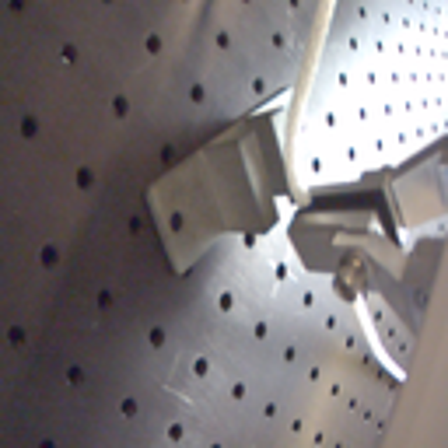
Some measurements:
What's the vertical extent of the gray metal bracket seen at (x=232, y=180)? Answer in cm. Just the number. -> 2.9
